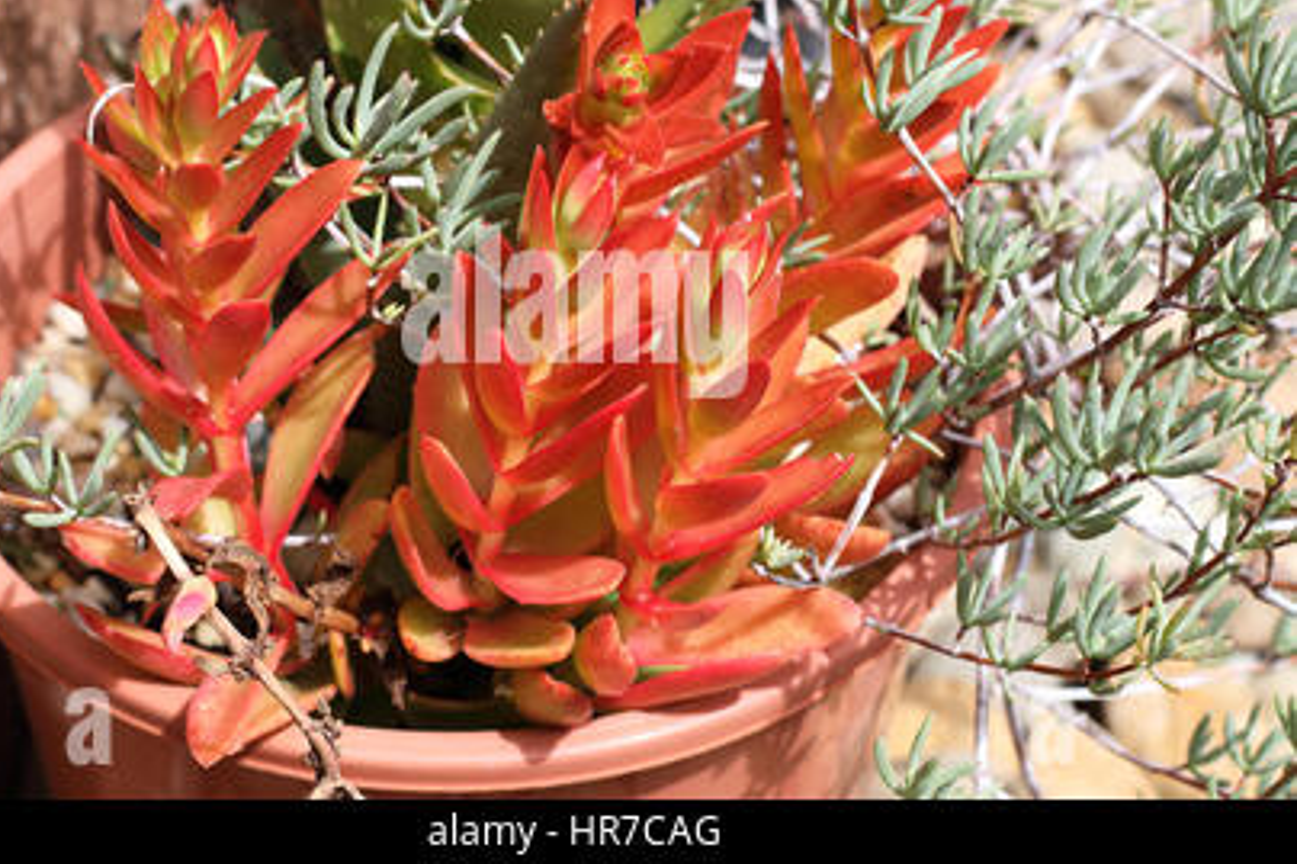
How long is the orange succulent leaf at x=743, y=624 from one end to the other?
Maybe 5.6 cm.
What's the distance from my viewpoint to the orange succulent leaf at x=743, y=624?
Roughly 60.3 cm.
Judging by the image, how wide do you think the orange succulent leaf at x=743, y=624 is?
Looks like 1.6 cm.
